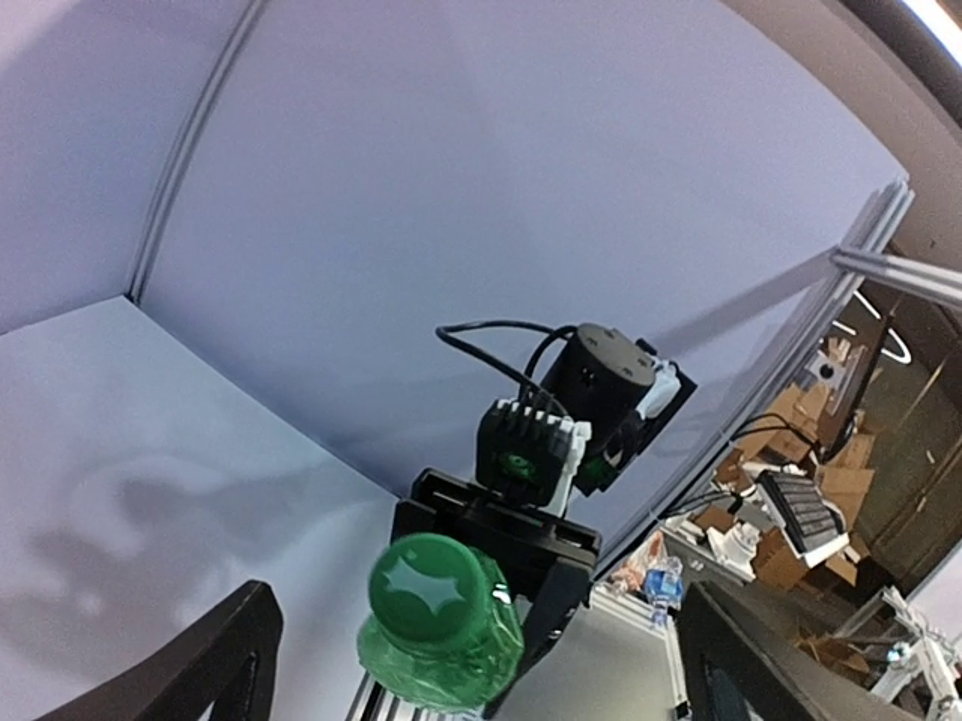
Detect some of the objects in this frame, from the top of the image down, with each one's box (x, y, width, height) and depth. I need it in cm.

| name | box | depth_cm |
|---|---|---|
| cardboard box | [827, 434, 48, 35] | 333.3 |
| cardboard box | [714, 448, 38, 45] | 78.4 |
| cardboard box | [816, 467, 59, 62] | 330.4 |
| cardboard box | [691, 506, 44, 27] | 135.2 |
| cardboard box | [752, 529, 57, 61] | 317.1 |
| cardboard box | [849, 532, 21, 28] | 351.6 |
| cardboard box | [825, 554, 33, 32] | 341.9 |
| clear water bottle | [643, 556, 41, 70] | 95.5 |

